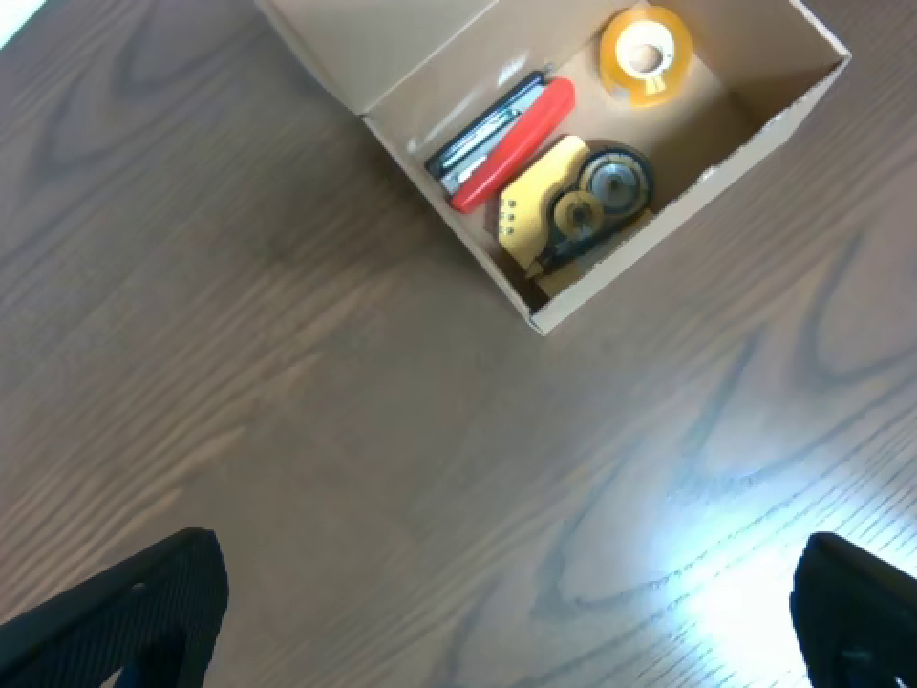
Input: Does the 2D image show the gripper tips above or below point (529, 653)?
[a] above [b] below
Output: a
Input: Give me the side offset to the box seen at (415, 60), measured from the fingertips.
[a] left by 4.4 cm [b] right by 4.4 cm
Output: a
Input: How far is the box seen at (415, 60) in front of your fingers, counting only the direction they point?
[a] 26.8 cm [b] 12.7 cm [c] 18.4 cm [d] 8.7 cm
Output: a
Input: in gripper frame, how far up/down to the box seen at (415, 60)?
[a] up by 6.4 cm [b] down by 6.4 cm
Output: a
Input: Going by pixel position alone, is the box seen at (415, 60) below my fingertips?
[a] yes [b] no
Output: b
